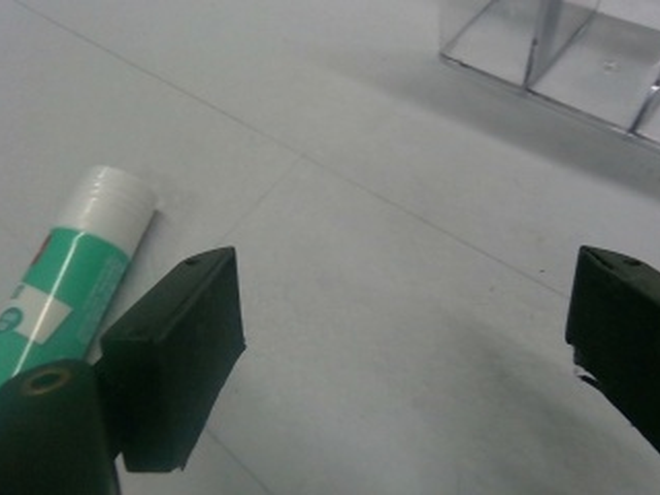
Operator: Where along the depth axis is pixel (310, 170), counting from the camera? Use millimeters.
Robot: 173 mm
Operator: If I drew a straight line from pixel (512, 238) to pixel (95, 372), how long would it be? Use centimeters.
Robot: 12 cm
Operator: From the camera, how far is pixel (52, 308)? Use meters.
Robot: 0.14 m
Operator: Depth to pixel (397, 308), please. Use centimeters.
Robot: 14 cm
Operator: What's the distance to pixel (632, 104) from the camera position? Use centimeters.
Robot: 16 cm
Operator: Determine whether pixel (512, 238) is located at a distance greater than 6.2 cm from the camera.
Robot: yep
